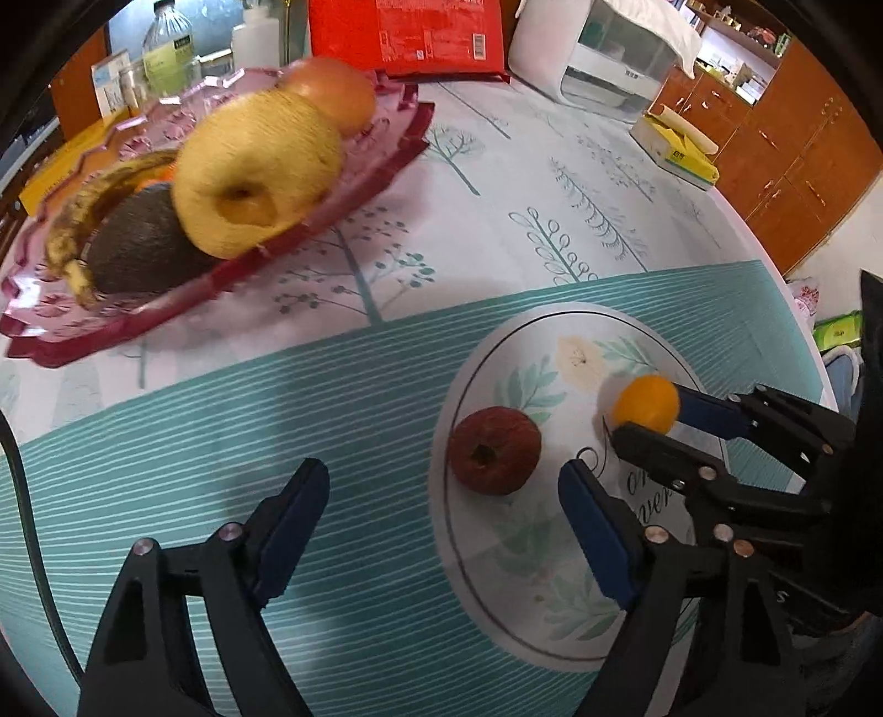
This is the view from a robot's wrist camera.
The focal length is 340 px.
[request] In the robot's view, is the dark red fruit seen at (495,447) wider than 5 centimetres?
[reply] no
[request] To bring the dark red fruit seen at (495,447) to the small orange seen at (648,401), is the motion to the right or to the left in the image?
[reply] right
